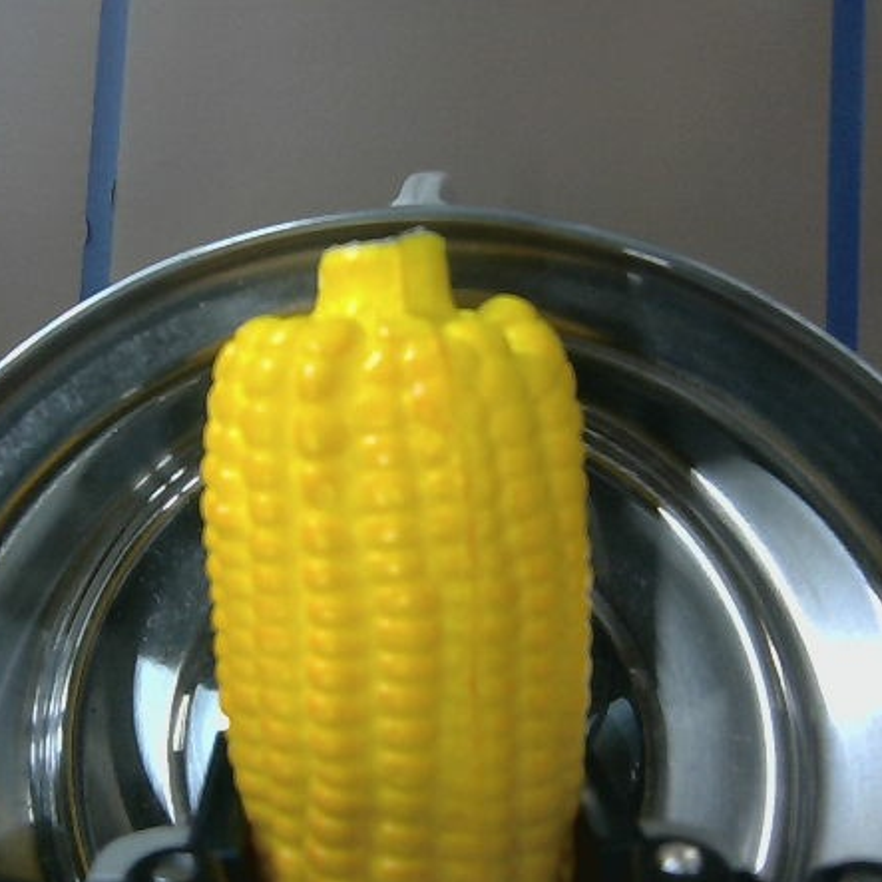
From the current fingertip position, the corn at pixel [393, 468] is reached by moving 3 mm to the left, 59 mm up and 33 mm back.
